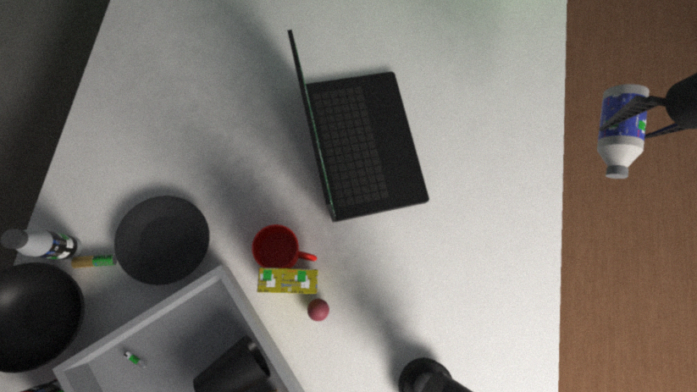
Question: The cup located at column 231, row 373 or the plate located at column 162, row 240: which one is nearer the camera?
Answer: That would be the cup.

Question: What's the distance from my viewpoint to the battery located at column 93, row 261? Answer in meters. No need to be exact.
Answer: Depth: 0.73m.

Question: Is the bowl located at column 28, row 317 less than 1m from the camera? Write 1 for yes and 0 for no.
Answer: 1

Question: For point column 638, row 74 and point column 481, row 11, how much farther from the camera is the first? Answer in meters. No need to be exact.
Answer: Roughly 1.00m.

Question: Given point column 226, row 391 and point column 157, row 31, return the one closer to the camera.
Answer: Going with point column 226, row 391.

Question: How far from the camera would you say point column 398, row 157 is? Answer in meters. No need to be exact.
Answer: 0.85m or so.

Question: how far away is the bowl located at column 28, row 317 from the cup located at column 231, row 373
Answer in meters. No need to be exact.
Answer: That's roughly 0.39m.

Question: I need to know if point column 448, row 268 is closer than 2m to the camera. Write 1 for yes and 0 for no.
Answer: 1

